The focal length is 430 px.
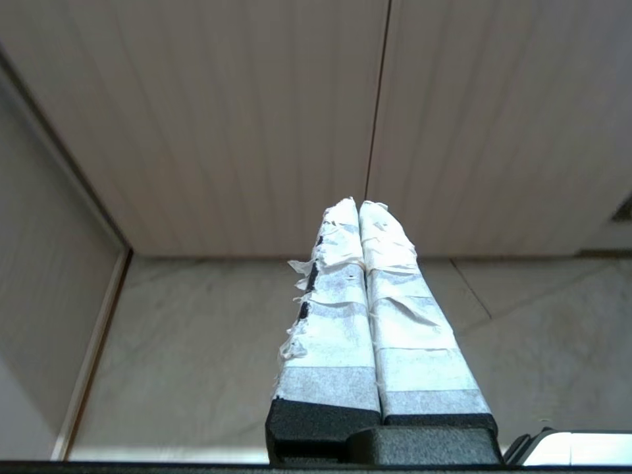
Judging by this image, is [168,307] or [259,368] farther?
[168,307]

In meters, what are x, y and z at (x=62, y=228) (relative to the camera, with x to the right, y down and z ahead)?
(-0.399, -0.014, 0.680)

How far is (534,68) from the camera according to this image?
495mm

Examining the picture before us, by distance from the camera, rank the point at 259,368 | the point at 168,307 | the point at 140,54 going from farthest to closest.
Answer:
the point at 168,307
the point at 259,368
the point at 140,54

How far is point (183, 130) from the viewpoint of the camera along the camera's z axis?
1.899 ft

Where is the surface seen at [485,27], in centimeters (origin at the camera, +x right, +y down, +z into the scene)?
(18.0, -22.3, 45.5)

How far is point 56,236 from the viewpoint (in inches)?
26.29

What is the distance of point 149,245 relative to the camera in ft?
2.679

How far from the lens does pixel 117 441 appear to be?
27.35 inches

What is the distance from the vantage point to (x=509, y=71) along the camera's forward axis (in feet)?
1.636

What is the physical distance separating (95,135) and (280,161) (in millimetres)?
254

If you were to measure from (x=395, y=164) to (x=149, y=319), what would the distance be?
1.784 ft

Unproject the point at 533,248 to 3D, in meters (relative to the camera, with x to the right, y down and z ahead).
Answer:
(0.417, 0.023, 0.816)

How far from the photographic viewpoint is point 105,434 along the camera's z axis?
2.297 ft

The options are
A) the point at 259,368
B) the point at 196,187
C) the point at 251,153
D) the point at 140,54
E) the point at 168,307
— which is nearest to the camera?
the point at 140,54

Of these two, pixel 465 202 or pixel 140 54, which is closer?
pixel 140 54

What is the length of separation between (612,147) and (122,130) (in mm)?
677

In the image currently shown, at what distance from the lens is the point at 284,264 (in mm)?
899

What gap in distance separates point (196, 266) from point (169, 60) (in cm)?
48.6

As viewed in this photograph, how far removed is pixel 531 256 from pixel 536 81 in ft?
1.424

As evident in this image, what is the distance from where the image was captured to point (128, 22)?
45.8 cm

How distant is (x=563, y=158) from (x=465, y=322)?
349 mm

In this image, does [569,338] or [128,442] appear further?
[569,338]
